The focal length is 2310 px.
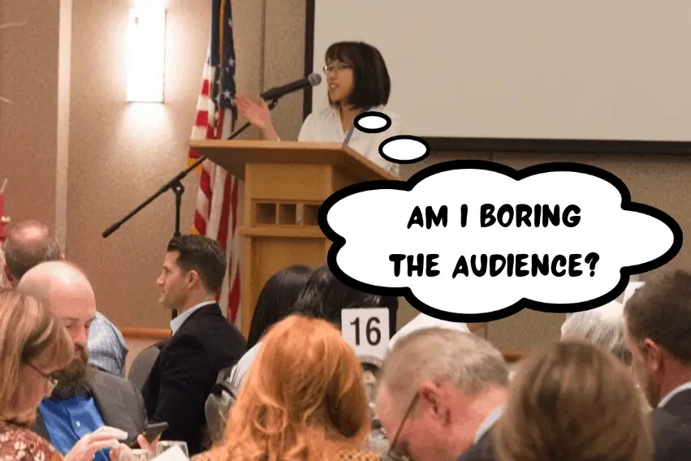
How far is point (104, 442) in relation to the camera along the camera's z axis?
5.68 meters

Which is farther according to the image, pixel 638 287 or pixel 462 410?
pixel 638 287

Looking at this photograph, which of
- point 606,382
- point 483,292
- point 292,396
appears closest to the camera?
point 606,382

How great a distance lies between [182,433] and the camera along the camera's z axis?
810 cm

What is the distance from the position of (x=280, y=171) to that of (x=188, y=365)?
1.25 meters

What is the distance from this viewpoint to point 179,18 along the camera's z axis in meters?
15.1

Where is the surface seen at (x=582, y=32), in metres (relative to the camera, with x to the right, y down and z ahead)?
(1.47, -1.22, 14.29)

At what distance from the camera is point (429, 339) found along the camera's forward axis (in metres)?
4.93

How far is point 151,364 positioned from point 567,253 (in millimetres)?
1844

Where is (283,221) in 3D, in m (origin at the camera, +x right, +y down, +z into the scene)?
(-0.25, -0.03, 9.25)

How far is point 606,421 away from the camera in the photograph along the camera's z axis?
361cm

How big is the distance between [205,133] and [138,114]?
1.29m

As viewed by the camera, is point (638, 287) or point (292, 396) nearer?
point (292, 396)

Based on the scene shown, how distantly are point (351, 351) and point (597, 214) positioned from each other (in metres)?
4.37

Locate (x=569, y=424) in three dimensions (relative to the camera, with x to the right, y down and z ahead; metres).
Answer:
(0.35, 0.30, 3.61)

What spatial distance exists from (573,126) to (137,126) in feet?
9.66

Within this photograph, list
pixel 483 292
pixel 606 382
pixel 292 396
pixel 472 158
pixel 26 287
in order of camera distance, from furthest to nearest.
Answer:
pixel 472 158 → pixel 483 292 → pixel 26 287 → pixel 292 396 → pixel 606 382

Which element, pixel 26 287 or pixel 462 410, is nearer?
pixel 462 410

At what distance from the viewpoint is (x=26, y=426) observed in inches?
197

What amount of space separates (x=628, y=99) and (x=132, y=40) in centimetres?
328

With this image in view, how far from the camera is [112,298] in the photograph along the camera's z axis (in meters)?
15.4

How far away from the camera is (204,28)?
1505cm

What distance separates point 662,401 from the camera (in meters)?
5.82
